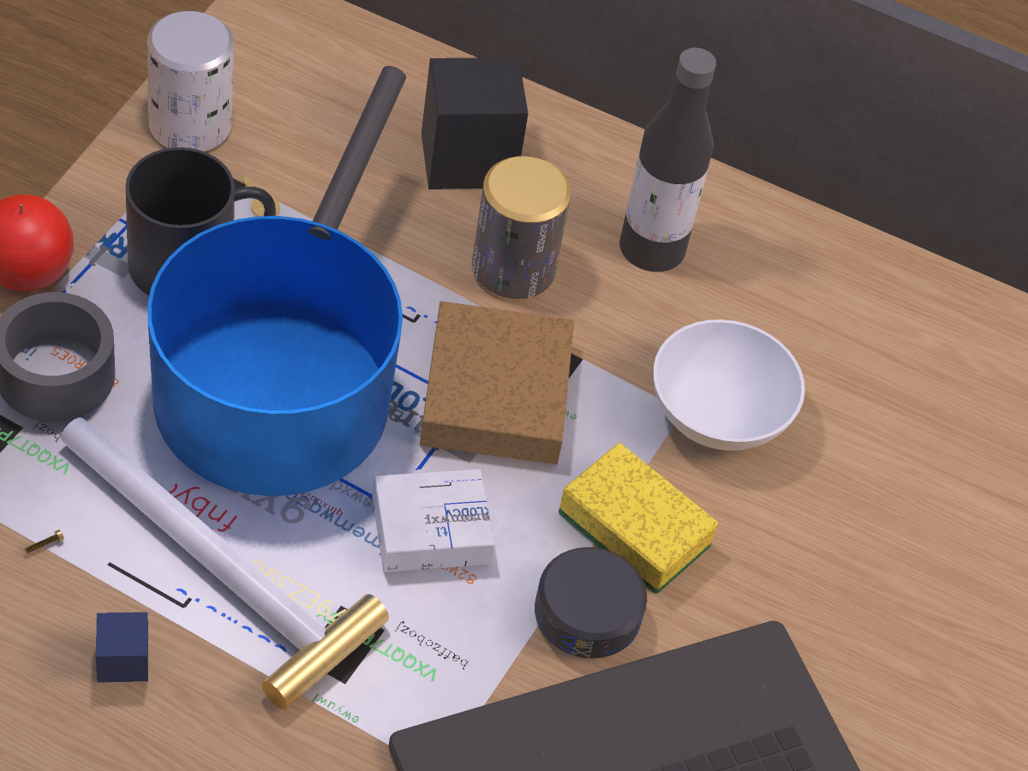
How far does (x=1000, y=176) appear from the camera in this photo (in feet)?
7.09

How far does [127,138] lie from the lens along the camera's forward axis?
81.91 inches

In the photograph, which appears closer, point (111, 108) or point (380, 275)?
point (380, 275)

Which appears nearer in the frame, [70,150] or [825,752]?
[825,752]

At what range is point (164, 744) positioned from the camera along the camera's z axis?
5.648 feet

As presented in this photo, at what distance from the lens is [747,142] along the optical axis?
2.27 metres

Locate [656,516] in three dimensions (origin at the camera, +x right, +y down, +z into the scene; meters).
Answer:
(0.113, 0.104, 1.853)

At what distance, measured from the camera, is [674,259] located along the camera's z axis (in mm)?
2049

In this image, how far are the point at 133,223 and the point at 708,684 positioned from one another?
60.3 cm

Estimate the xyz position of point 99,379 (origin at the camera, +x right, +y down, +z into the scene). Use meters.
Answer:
(-0.333, -0.005, 1.874)

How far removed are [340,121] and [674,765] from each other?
70.5cm

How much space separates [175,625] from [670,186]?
21.94 inches

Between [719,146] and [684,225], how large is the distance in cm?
30.2

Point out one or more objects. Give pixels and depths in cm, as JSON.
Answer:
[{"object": "box", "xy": [433, 520], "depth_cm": 183.3}, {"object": "can", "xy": [590, 602], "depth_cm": 179.6}]

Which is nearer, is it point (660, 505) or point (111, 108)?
point (660, 505)

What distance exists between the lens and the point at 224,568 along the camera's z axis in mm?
1793

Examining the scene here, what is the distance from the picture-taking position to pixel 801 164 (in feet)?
7.42

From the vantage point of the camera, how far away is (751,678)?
1.80 metres
